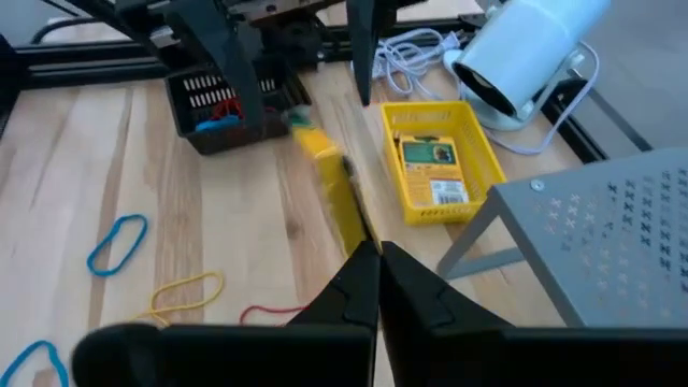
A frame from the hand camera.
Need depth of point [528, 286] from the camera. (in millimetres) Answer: 361 mm.
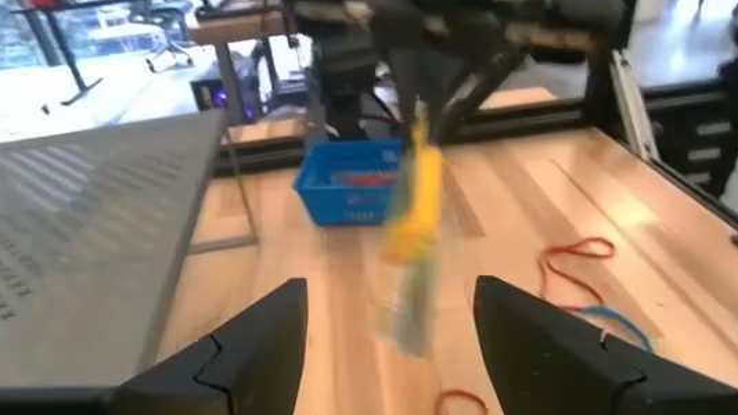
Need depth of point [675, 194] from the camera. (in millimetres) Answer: 504 mm.
